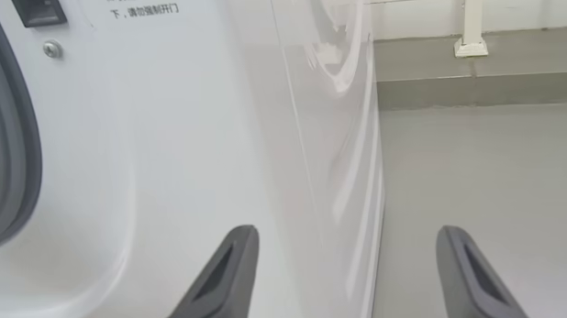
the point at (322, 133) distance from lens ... 32.5 centimetres.
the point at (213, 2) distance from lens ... 18.1 centimetres.
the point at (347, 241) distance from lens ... 41.5 centimetres.
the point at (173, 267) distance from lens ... 28.0 centimetres.
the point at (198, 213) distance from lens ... 24.9 centimetres.
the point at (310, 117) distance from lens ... 29.2 centimetres.
